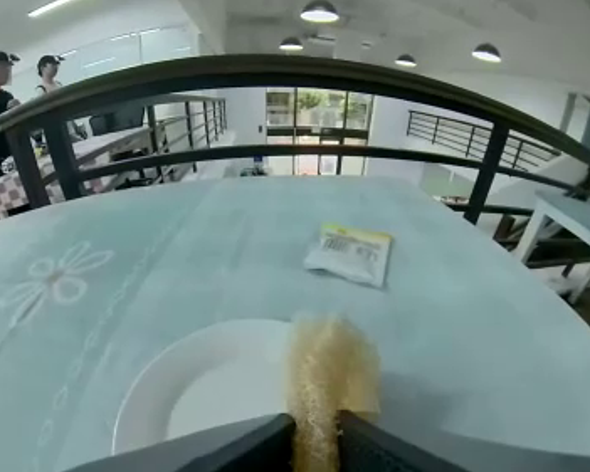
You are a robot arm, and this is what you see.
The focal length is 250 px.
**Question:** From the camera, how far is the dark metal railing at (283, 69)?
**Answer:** Maybe 58.0 centimetres.

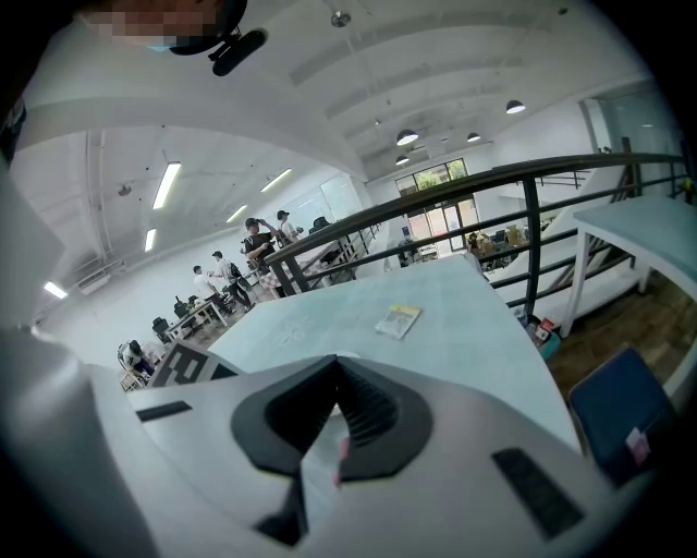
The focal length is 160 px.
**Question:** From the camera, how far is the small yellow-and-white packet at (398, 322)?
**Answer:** Maybe 38.8 centimetres.

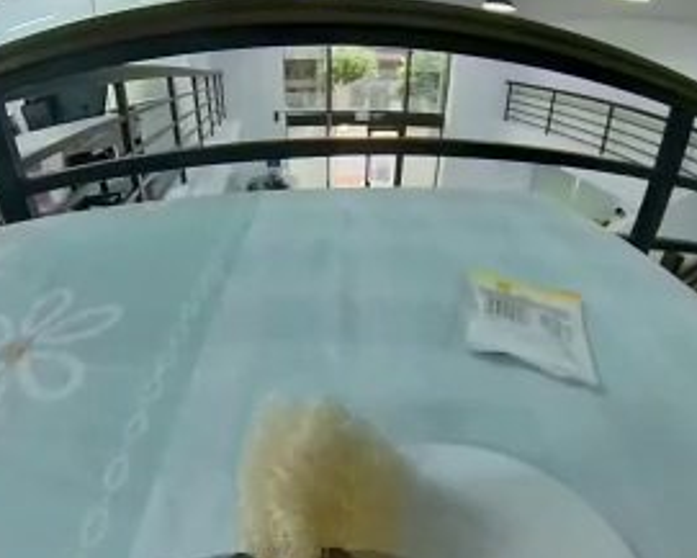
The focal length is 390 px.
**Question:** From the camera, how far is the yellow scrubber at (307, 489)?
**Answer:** Maybe 10.6 centimetres.

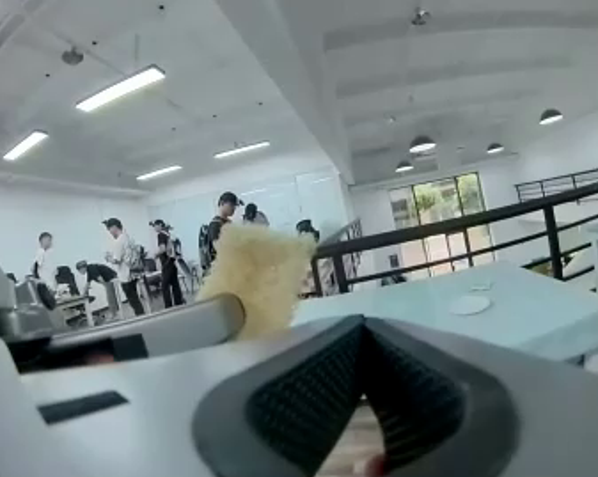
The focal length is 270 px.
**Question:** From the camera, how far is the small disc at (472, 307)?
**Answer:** Maybe 81.6 centimetres.

